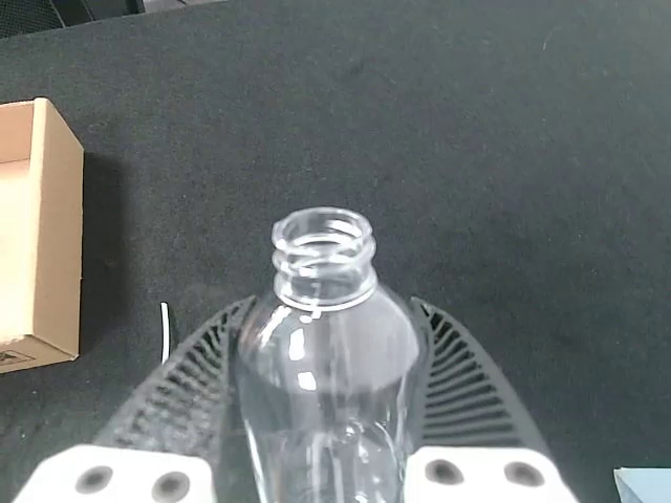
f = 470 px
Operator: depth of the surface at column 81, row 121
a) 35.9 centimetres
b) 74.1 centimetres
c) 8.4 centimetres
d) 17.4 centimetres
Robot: a
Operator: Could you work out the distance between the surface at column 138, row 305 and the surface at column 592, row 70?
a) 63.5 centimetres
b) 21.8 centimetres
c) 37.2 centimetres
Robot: c
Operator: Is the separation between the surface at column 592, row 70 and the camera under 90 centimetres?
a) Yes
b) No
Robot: a
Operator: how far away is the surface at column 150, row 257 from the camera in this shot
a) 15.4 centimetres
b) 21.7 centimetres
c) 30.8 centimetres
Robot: c
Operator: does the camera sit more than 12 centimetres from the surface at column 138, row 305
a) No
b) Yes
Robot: b
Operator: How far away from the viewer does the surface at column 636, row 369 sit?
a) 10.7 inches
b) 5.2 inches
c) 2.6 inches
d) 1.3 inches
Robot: a
